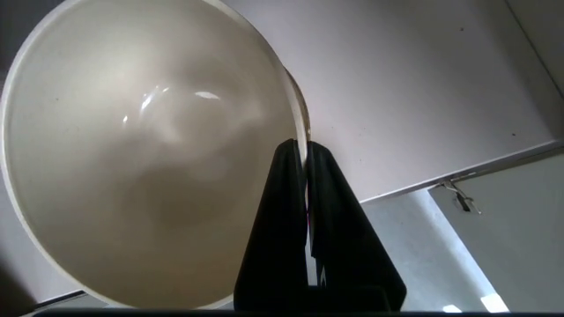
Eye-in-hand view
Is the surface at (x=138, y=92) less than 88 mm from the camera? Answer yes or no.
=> no
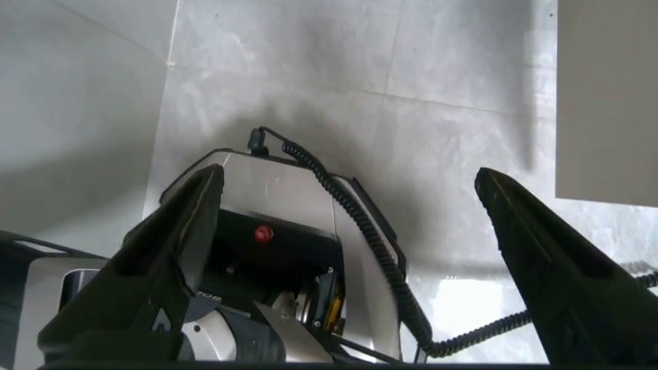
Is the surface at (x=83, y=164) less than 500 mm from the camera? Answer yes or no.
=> no
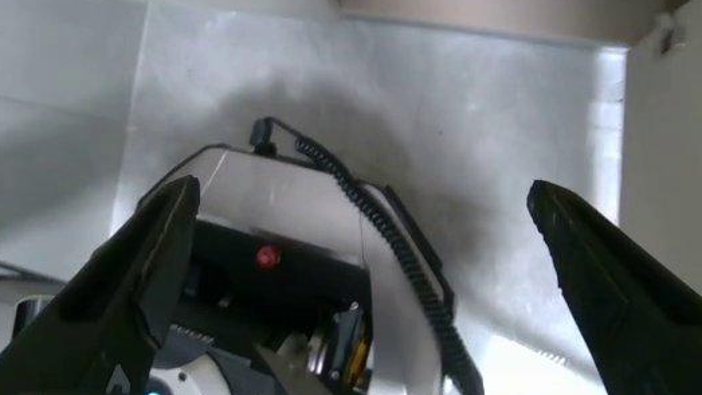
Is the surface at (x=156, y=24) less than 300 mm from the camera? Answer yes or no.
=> no
